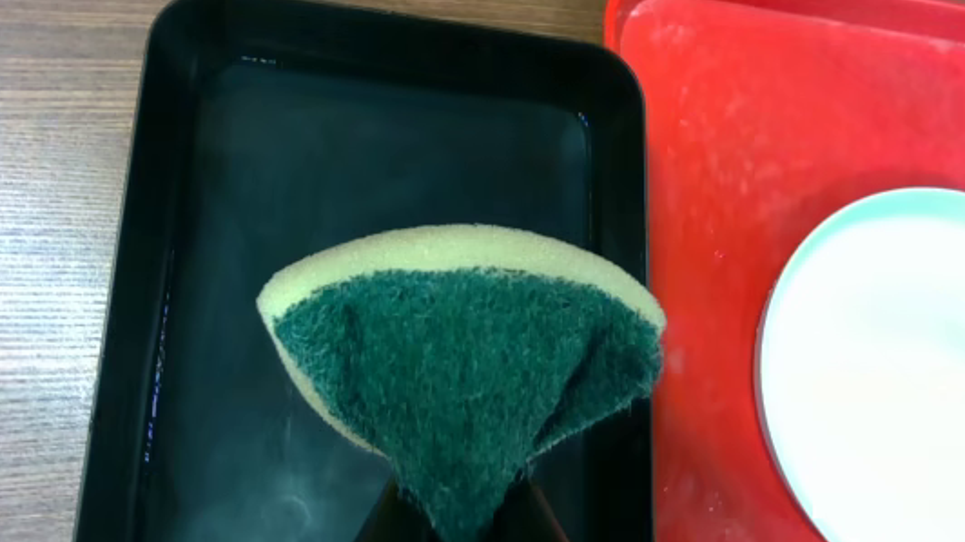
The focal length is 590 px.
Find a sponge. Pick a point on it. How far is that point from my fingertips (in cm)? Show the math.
Where the fingertips would meet: pixel (459, 474), depth ≈ 9.5 cm
Sponge: pixel (467, 336), depth ≈ 7.4 cm
Forward = object depth - fingertip depth = 7.4 - 9.5 = -2.1 cm
Right of the fingertips ≈ 0.1 cm
Down from the fingertips ≈ -2.5 cm
Distance = sqrt(forward^2 + right^2 + down^2) = sqrt((-2.1)^2 + 0.1^2 + (-2.5)^2) = 3.3 cm
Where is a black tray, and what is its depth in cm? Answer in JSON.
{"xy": [341, 125], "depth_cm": 24.9}
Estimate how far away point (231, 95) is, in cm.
24.1
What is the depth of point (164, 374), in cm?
21.7
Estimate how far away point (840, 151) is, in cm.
30.1
